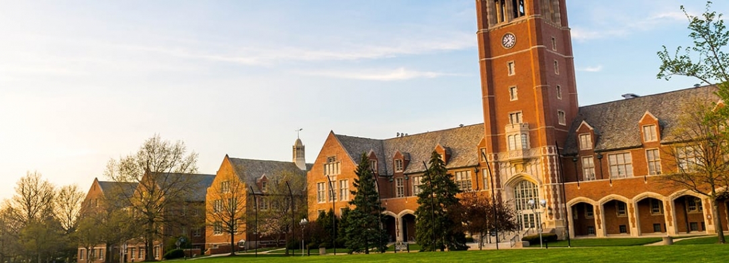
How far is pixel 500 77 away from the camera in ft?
188

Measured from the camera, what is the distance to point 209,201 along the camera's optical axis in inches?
2744

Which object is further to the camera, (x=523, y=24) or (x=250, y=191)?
(x=250, y=191)

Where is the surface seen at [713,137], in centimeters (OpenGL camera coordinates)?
(1724, -30, -3050)

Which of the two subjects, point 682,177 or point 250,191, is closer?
point 682,177

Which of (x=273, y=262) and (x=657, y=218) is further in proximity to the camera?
(x=657, y=218)

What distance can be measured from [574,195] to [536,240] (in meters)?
6.40

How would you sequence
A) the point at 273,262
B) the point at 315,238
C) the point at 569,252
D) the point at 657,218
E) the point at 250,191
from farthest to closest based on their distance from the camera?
the point at 250,191
the point at 315,238
the point at 657,218
the point at 273,262
the point at 569,252

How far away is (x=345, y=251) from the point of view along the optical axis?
5316 centimetres

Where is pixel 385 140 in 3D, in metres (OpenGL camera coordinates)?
(2.44, -1.10, -72.31)

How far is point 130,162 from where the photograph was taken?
5566cm

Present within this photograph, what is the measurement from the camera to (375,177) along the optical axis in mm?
62656

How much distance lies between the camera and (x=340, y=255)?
40.7m

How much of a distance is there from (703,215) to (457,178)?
21862 millimetres

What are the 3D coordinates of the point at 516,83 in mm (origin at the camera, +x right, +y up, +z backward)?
(13795, 4395, -56031)

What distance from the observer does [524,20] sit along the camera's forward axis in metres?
56.3

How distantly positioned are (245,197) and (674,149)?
44726mm

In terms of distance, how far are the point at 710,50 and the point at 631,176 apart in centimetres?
2667

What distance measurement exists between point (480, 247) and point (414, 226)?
64.0 ft

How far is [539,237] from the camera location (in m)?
47.1

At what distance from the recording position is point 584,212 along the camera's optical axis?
52219 millimetres

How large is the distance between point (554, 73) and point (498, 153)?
28.8 feet

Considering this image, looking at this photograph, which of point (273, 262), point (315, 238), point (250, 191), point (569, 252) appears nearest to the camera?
point (569, 252)
